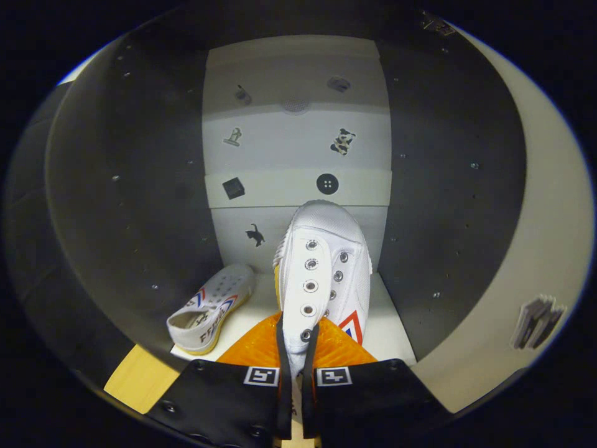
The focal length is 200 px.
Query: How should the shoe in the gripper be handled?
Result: Keep a steady but gentle hold on it so it neither slips nor gets crushed.
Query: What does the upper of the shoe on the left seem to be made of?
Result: White fabric, possibly canvas
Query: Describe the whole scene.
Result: A gripper with orange pads is holding a white sneaker in front of a compartment with dark sides and a pale back. A second white sneaker with red and blue markings rests on the white surface to the left. Small dark pictures, including a button and a cat, decorate the back.
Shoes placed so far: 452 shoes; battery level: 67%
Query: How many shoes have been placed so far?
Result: So far, 452 shoes have been placed.
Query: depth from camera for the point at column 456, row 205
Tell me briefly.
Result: It's about 15.5 centimeters away.
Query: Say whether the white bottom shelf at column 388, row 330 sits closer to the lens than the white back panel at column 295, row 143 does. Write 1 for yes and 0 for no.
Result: 1
